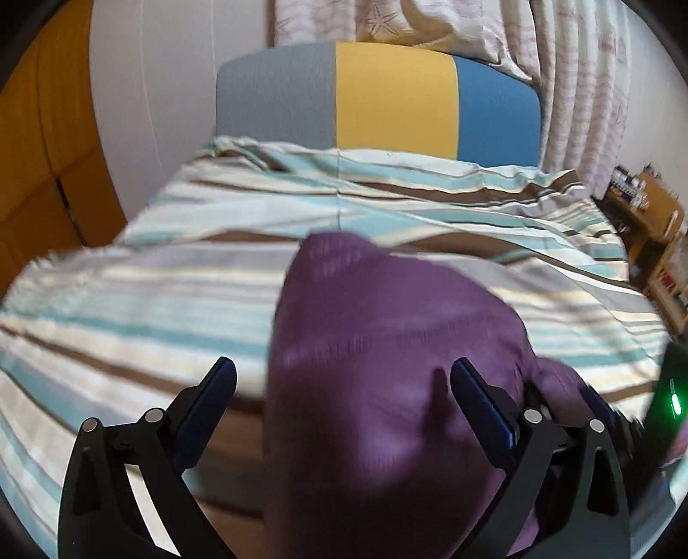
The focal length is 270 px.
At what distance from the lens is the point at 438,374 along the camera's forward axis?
11.1 cm

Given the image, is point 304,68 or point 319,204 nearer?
point 319,204

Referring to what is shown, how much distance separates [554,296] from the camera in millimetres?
240

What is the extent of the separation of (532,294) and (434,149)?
1.987ft

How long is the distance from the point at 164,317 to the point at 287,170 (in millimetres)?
524

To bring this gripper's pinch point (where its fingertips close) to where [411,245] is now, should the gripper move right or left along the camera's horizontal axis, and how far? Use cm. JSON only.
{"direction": "right", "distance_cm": 8.4}

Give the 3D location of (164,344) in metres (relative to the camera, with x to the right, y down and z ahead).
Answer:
(-0.168, 0.053, 0.203)

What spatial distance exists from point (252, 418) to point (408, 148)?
759 millimetres

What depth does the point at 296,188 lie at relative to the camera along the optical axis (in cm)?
51.4

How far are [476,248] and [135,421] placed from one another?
1.320 feet

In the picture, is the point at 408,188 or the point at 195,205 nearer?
the point at 195,205

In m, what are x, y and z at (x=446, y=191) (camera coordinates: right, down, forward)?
(0.281, -0.265, 0.665)

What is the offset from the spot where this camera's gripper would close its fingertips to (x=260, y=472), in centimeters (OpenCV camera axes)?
(-5.7, 9.1, 1.2)

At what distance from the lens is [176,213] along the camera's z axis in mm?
396

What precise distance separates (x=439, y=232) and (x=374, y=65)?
605 millimetres

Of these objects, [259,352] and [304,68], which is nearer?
[259,352]

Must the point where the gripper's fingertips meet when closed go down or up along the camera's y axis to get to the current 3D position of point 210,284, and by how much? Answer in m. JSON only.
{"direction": "up", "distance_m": 0.039}

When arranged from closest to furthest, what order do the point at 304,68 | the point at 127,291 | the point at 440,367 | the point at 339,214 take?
the point at 440,367, the point at 127,291, the point at 339,214, the point at 304,68

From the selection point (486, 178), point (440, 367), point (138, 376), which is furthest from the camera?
point (486, 178)

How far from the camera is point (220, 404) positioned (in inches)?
3.65

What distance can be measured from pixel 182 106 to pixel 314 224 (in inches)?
40.63

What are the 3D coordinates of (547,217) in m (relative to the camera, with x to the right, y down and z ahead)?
(0.572, -0.199, 0.573)

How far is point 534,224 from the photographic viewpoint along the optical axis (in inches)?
18.85

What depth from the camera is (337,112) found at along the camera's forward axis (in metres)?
0.624

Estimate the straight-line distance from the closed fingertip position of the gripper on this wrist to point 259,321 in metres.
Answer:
0.126

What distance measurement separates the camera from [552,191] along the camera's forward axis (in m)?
0.584

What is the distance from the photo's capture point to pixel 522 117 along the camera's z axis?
2.034 ft
